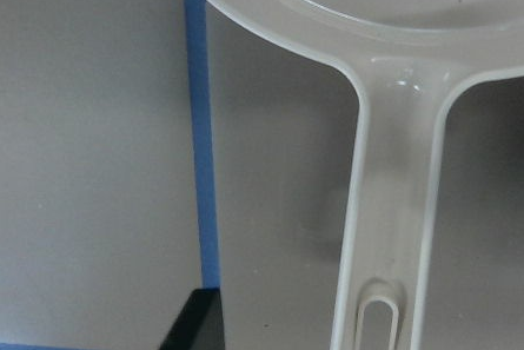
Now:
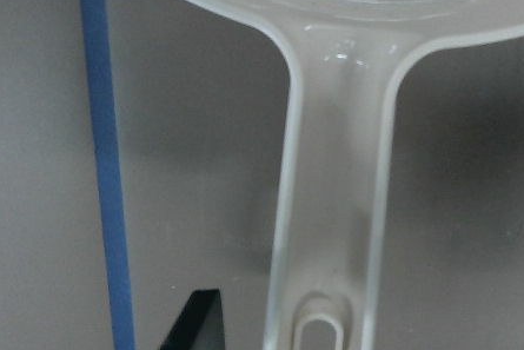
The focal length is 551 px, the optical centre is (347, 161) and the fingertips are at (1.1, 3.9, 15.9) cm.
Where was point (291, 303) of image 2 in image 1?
[356, 287]
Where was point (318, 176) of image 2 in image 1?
[379, 182]
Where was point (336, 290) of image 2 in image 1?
[393, 277]
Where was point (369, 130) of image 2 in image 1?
[423, 145]
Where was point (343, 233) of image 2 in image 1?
[400, 229]
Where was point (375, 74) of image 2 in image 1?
[430, 98]
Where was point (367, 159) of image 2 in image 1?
[421, 169]
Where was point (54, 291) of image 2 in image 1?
[157, 273]
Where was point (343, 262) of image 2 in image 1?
[399, 253]
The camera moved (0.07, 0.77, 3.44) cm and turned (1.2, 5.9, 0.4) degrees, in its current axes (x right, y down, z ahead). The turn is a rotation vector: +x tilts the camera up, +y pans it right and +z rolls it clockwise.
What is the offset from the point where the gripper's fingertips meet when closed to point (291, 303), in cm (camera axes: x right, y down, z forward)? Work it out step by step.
In image 1: (356, 287)
Lens distortion: small
With the camera's turn undone = (356, 287) rotated by (-1.2, -5.9, -0.4) degrees = (300, 300)
Parallax in x = 300 − 291 = 9 px, too small to triangulate
Depth by eye ≈ 16.2 cm
Right of the camera = (x − centre x) × depth ÷ focal length = (291 − 347) × 16.2 ÷ 551 = -1.6 cm
Down from the camera = (y − centre y) × depth ÷ focal length = (303 − 161) × 16.2 ÷ 551 = 4.2 cm
From the fingertips = (right, down, depth) − fingertips = (-1.6, 4.2, 16.2) − (1.1, 3.9, 15.9) = (-2.7, 0.3, 0.3) cm
Would closing now pinch that exact spot? maybe
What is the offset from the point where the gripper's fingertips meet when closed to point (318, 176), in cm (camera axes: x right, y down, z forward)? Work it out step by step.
In image 1: (379, 182)
Lens distortion: small
With the camera's turn undone = (379, 182) rotated by (-1.2, -5.9, -0.4) degrees = (322, 194)
Parallax in y = 194 − 176 = 18 px
Pixels from centre = 194 − 161 = 33 px
Depth = (focal length × move down − pixels from centre × move ahead) ÷ parallax = (551 × 0.77 − 33 × 3.44) ÷ 18 = (424.27 − 113.52) ÷ 18 = 310.75 ÷ 18 = 17.3 cm
Right of the camera = (x − centre x) × depth ÷ focal length = (318 − 347) × 17.3 ÷ 551 = -0.9 cm
Down from the camera = (y − centre y) × depth ÷ focal length = (176 − 161) × 17.3 ÷ 551 = 0.5 cm
From the fingertips = (right, down, depth) − fingertips = (-0.9, 0.5, 17.3) − (1.1, 3.9, 15.9) = (-2.0, -3.4, 1.4) cm
Would closing now pinch that exact spot? no
